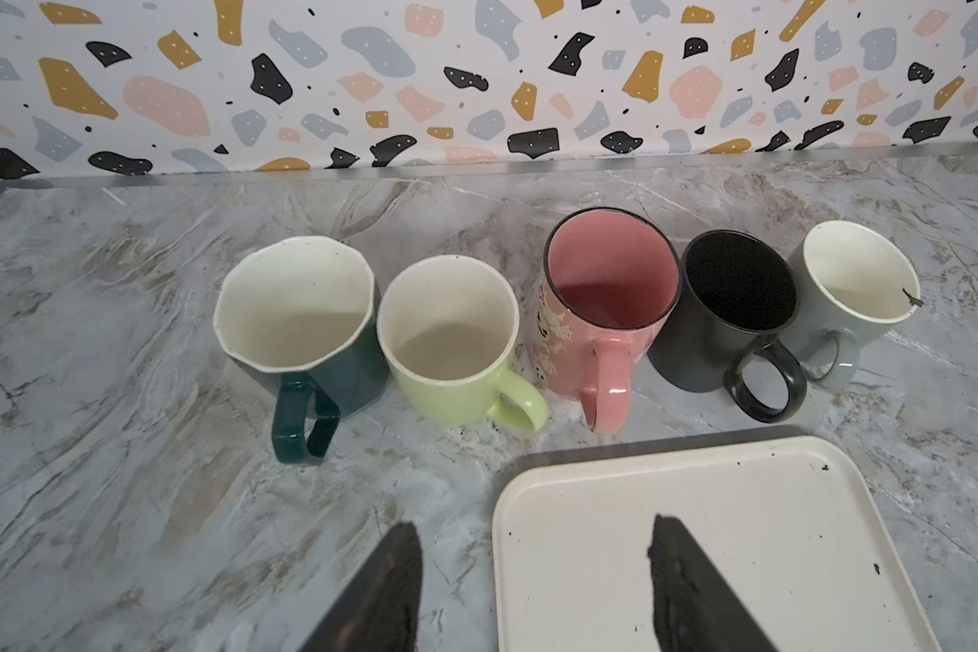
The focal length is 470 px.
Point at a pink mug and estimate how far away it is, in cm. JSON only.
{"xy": [611, 262], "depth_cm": 33.8}
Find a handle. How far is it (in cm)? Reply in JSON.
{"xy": [768, 349], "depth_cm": 31.6}
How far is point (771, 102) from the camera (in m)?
0.525
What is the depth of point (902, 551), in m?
0.331
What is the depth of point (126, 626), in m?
0.271
